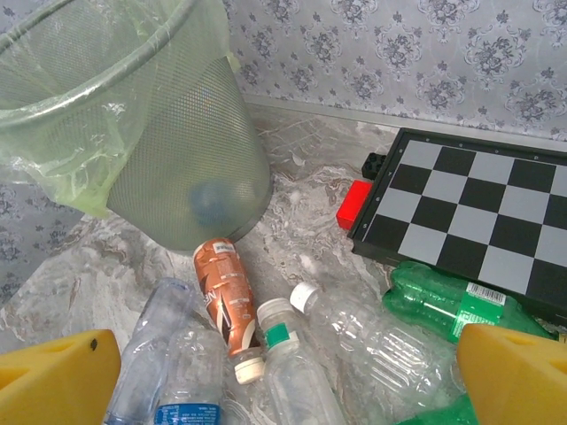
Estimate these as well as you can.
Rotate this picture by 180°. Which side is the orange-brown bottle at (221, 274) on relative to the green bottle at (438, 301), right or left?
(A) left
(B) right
B
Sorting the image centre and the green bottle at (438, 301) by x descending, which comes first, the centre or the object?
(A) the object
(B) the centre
A
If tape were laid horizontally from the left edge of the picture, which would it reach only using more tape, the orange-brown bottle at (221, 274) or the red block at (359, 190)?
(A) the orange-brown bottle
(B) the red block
B
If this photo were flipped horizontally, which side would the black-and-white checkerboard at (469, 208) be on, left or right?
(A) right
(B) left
B
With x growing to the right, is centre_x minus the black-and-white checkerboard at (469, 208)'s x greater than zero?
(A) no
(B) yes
A
